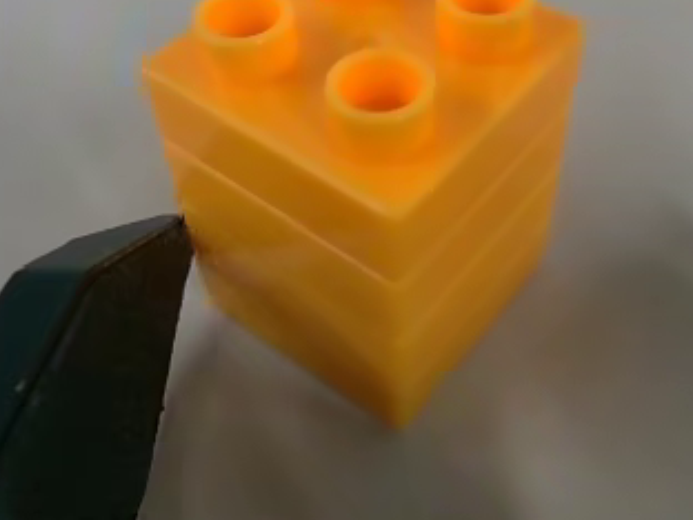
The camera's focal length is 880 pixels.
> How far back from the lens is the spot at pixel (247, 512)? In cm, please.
10.2 centimeters
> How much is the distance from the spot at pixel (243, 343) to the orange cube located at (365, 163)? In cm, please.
4.4 centimeters
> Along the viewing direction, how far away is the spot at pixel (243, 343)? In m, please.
0.115 meters
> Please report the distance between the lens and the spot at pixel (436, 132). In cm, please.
8.0 centimeters
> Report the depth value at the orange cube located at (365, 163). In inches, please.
3.1 inches
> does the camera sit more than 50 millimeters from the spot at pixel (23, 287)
yes
